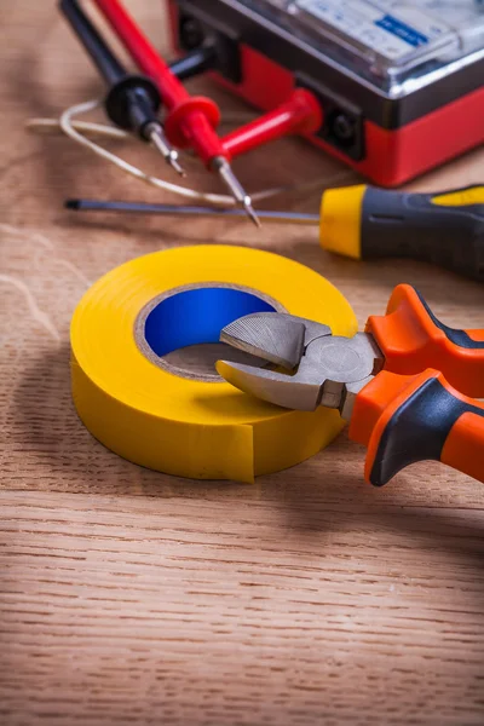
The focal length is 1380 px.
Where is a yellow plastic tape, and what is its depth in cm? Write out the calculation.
Location: (192, 403)
Edges: (71, 352), (338, 415)
Apparent span = √((338 - 71)² + (415 - 352)²) = 274 px
True span ≈ 6.3 cm
Distance = focal length · true span / apparent span = 1380 · 6.3 / 274 = 31.7 cm
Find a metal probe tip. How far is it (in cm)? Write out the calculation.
Location: (235, 188)
Edges: (215, 156), (259, 226)
Apparent span = √((259 - 215)² + (226 - 156)²) = 83 px
True span ≈ 2.3 cm
Distance = focal length · true span / apparent span = 1380 · 2.3 / 83 = 38.2 cm
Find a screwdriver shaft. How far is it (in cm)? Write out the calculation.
Location: (186, 209)
Edges: (65, 202), (317, 219)
Apparent span = √((317 - 65)² + (219 - 202)²) = 253 px
True span ≈ 7.1 cm
Distance = focal length · true span / apparent span = 1380 · 7.1 / 253 = 38.7 cm
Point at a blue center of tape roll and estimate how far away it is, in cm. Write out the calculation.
Location: (197, 317)
Edges: (144, 334), (264, 300)
Apparent span = √((264 - 144)² + (334 - 300)²) = 125 px
True span ≈ 3.2 cm
Distance = focal length · true span / apparent span = 1380 · 3.2 / 125 = 35.3 cm
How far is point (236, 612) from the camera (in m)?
0.295
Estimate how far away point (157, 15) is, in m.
0.493
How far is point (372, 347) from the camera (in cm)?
31.9
